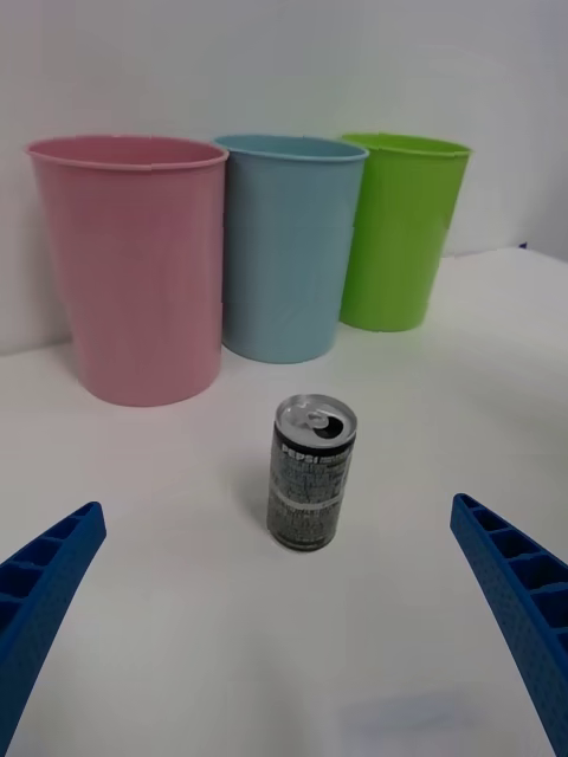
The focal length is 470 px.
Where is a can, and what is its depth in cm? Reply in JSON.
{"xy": [312, 473], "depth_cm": 28.6}
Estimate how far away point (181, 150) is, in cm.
45.6
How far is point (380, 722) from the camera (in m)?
0.241
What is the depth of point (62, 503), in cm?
35.4
